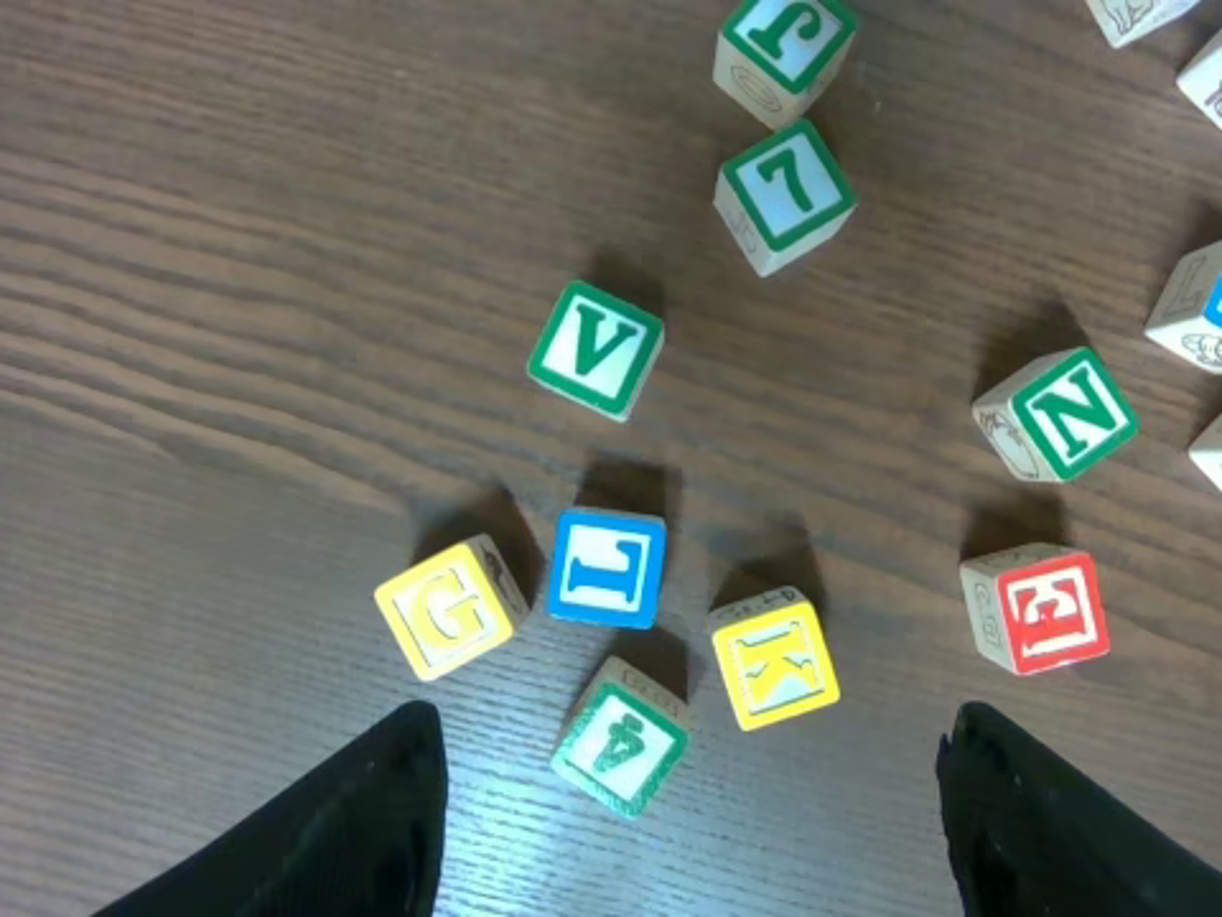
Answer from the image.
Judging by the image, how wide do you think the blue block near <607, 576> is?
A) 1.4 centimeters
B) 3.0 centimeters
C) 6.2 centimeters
B) 3.0 centimeters

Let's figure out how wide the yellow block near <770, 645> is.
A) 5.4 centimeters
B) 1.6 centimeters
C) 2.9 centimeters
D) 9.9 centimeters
C) 2.9 centimeters

